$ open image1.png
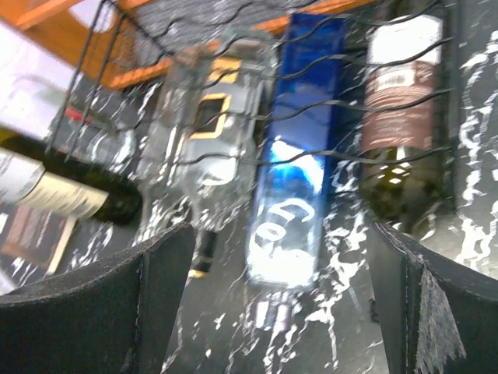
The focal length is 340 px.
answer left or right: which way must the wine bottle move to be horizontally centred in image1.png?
Right
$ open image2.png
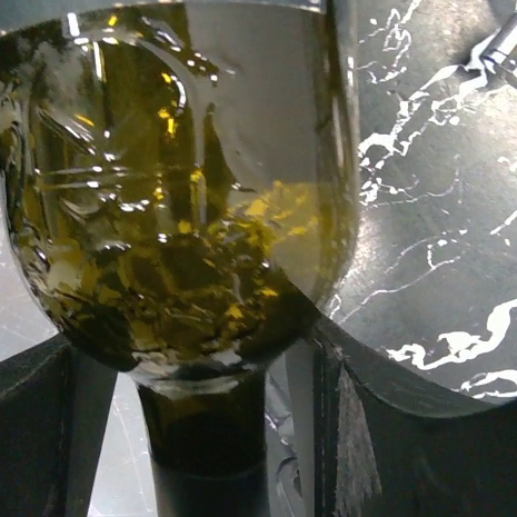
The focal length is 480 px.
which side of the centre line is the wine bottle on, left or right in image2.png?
Left
